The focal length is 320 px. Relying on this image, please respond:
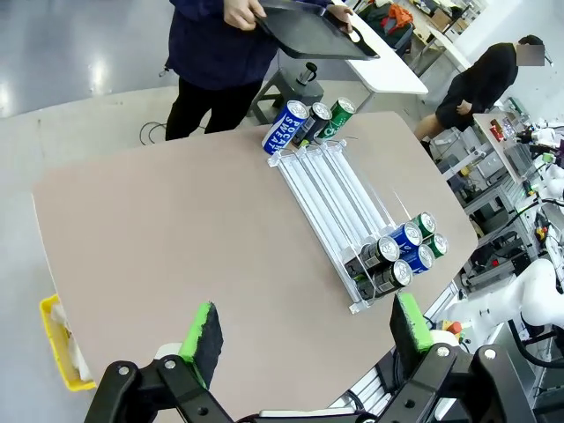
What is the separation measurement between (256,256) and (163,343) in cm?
23.2

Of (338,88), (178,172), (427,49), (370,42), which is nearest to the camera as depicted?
(178,172)

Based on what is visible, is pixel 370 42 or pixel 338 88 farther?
pixel 338 88

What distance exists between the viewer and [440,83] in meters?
3.278

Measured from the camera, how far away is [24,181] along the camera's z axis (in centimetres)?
117.7

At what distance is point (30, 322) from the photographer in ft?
3.144

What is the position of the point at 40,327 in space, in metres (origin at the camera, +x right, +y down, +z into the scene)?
(-0.982, 0.456, 0.973)

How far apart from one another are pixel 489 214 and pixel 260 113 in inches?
87.03

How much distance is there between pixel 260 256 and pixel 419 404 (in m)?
0.519

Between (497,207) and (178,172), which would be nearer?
(178,172)

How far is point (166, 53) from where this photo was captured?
6.558ft

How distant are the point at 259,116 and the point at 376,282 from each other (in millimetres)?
1673

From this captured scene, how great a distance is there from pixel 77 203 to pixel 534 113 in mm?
4147

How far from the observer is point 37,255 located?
108.9cm

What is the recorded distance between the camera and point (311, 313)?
586mm

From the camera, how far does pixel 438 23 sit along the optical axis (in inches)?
117.95

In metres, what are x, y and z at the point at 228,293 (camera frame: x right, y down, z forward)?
(-0.091, 0.133, 0.532)

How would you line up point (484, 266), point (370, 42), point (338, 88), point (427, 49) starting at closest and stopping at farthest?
point (370, 42), point (484, 266), point (338, 88), point (427, 49)

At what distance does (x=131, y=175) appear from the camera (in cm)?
54.1

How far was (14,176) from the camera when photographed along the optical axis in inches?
45.61

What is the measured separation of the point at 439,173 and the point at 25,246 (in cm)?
173.1

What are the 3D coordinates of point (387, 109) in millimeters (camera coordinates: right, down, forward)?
(1110, -1109, 3117)

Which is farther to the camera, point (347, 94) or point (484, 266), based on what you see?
point (347, 94)
